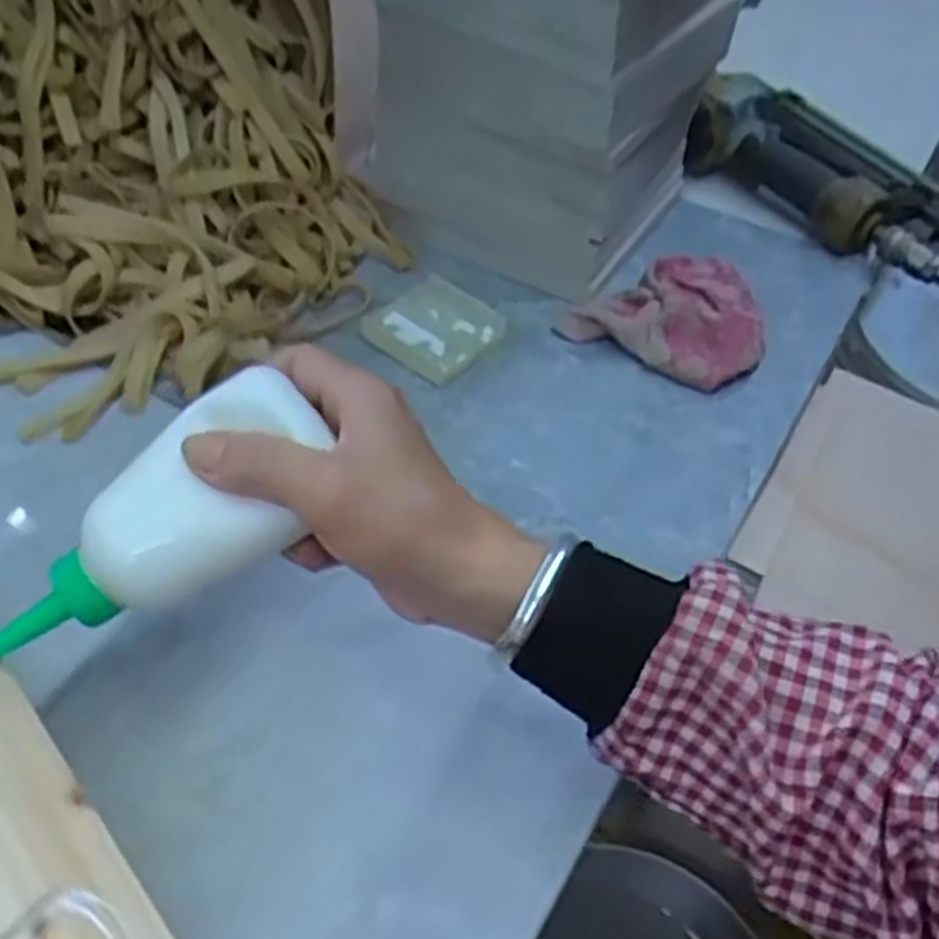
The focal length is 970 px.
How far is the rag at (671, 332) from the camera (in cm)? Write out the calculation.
Opposite edges: (589, 301), (757, 366)
Physical span ≈ 12.0 cm
Span in the image = √((757 - 589)² + (366 - 301)²) = 180 px
Depth = focal length · physical span / span in the image = 970 · 12.0 / 180 = 64.7 cm
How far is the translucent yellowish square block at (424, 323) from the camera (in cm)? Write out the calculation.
Opposite edges: (360, 330), (505, 320)
Physical span ≈ 9.5 cm
Span in the image = √((505 - 360)² + (330 - 320)²) = 145 px
Depth = focal length · physical span / span in the image = 970 · 9.5 / 145 = 63.6 cm
